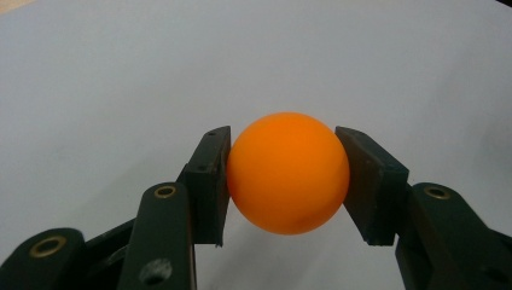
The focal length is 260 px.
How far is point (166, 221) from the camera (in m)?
0.061
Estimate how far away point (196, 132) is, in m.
0.170
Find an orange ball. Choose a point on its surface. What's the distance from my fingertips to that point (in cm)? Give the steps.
Where the fingertips would meet: at (279, 160), depth: about 11.2 cm
Orange ball: at (289, 172), depth: about 7.6 cm
Forward = object depth - fingertip depth = 7.6 - 11.2 = -3.6 cm
Right of the fingertips: about -0.1 cm
Down from the fingertips: about 0.1 cm
Straight-line distance = sqrt(forward^2 + right^2 + down^2) = sqrt((-3.6)^2 + (-0.1)^2 + 0.1^2) = 3.6 cm
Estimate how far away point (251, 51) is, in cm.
21.1
